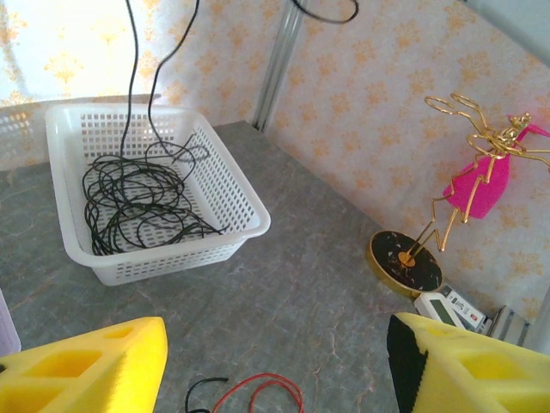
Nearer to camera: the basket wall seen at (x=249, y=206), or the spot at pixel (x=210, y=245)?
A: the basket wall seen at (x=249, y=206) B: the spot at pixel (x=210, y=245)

B

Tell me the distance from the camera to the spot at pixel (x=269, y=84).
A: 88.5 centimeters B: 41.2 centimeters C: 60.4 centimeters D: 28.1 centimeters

A

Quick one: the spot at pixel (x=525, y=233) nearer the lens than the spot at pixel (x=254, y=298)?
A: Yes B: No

B

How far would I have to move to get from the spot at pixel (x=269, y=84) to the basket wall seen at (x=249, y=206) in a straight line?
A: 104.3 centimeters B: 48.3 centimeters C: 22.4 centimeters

B

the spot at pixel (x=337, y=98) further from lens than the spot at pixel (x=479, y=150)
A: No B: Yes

B

